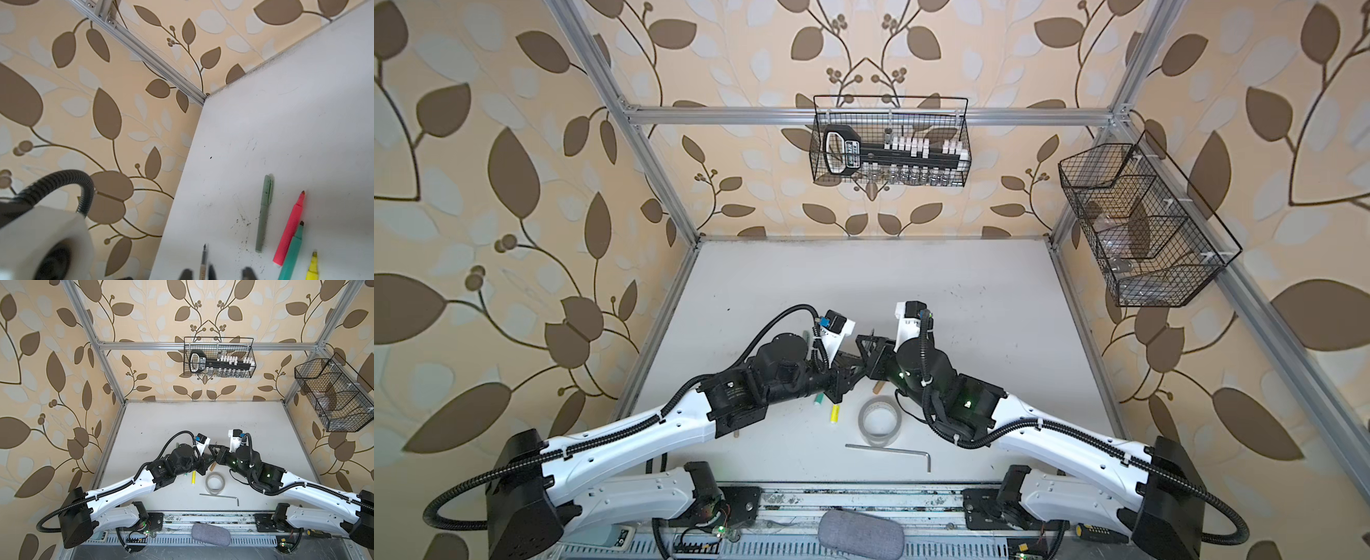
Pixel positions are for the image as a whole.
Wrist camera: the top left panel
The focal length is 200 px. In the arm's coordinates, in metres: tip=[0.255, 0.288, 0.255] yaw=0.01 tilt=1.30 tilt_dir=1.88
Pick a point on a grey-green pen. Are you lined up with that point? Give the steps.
Grey-green pen: at (264, 212)
Where the gripper would land if lowered vertically: (215, 279)
Offset right in the picture: about -0.112 m, ignoring height (the point only appears right of the landing spot because of the viewpoint)
Offset up in the picture: about 0.156 m
Picture right, in the arm's axes = (cos(yaw), sin(yaw)) = (cos(0.01), sin(0.01)) = (1.000, 0.010)
Picture up, in the arm's axes = (-sin(yaw), cos(yaw)) = (-0.010, 1.000)
Move = offset right * picture right + offset up * picture up = -0.112 * (1.000, 0.010) + 0.156 * (-0.010, 1.000) = (-0.114, 0.155) m
Goal = tip + move = (0.255, 0.288) + (-0.114, 0.155) = (0.141, 0.443) m
Distance to move = sqrt((-0.114)^2 + 0.155^2) = 0.192 m
Lined up (within 0.02 m)? 0.192 >= 0.02, so no
